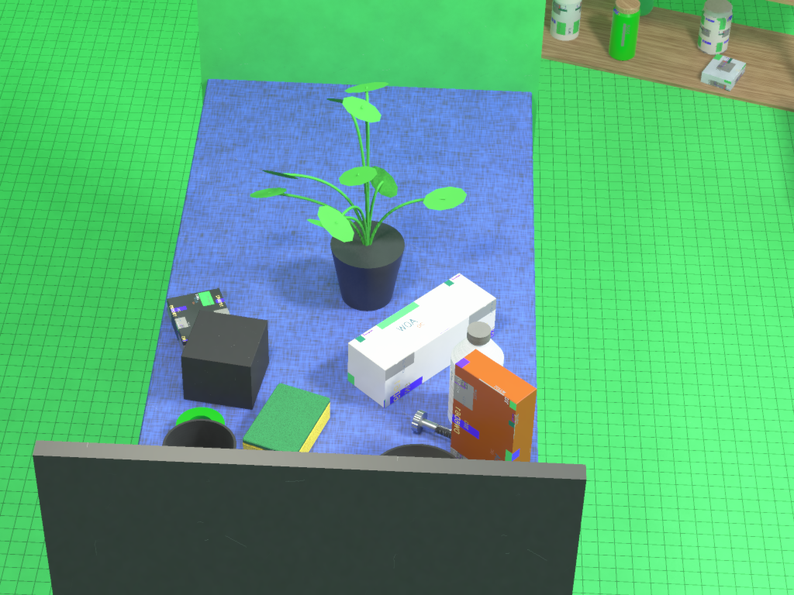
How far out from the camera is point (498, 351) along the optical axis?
2.504 m

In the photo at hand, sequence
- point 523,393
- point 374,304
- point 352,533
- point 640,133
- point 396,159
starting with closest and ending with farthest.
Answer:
point 352,533 → point 523,393 → point 374,304 → point 396,159 → point 640,133

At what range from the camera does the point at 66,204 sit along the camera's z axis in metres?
4.061

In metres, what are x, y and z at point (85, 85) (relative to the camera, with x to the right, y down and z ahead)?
(-0.684, -0.466, 4.369)

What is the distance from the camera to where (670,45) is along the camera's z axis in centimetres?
451.8

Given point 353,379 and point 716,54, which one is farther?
point 716,54

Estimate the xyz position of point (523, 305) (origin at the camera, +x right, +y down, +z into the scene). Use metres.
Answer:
(0.175, 0.011, 2.742)

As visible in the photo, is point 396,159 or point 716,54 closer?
point 396,159

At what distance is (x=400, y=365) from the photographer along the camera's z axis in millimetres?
2560

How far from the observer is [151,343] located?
3.756m

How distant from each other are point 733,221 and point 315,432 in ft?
5.780

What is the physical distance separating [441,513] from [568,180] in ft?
7.513

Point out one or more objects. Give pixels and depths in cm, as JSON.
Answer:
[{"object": "box", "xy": [491, 411], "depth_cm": 239.6}]

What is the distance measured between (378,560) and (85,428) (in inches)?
66.65

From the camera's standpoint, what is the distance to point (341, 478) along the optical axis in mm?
1906

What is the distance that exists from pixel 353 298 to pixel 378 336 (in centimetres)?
13.8

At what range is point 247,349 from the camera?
2551 millimetres

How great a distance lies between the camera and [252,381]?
8.372 ft
